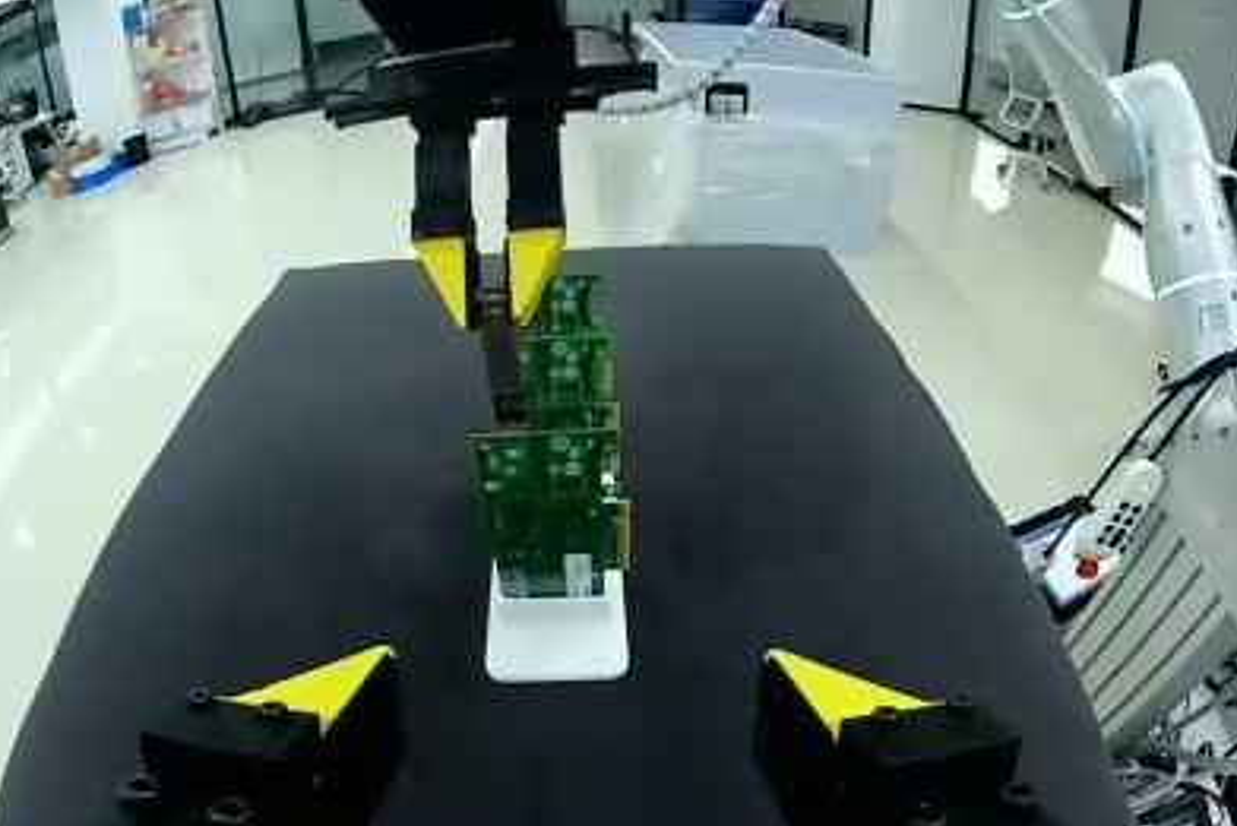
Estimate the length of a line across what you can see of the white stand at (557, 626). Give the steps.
Real size ≈ 7.9 cm
Edges: (489, 624), (625, 628)
Size in the image = √((625 − 489)² + (628 − 624)²) = 136 px
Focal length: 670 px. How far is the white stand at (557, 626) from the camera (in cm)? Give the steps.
Distance from the camera = focal length × real size / size in the image = 670 × 7.9 / 136 = 38.9 cm
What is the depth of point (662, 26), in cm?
304.0
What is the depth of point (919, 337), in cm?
207.5
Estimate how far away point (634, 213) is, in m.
2.826
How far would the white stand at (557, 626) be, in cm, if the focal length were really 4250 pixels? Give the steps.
Distance from the camera = focal length × real size / size in the image = 4250 × 7.9 / 136 = 246.9 cm
